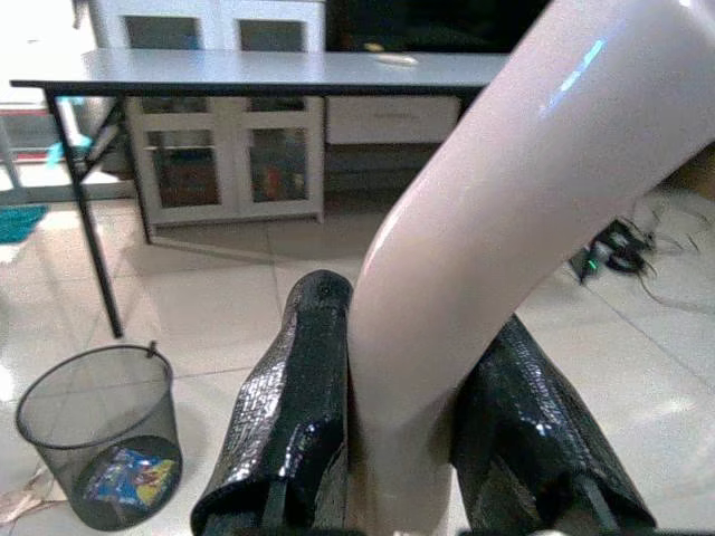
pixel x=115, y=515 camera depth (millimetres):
760
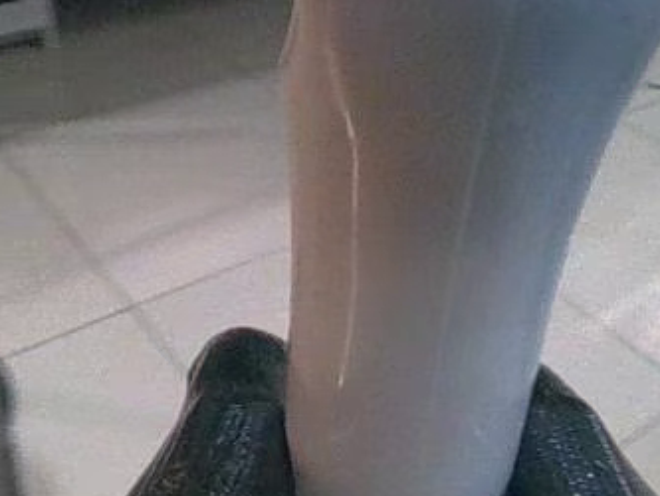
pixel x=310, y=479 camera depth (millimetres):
68
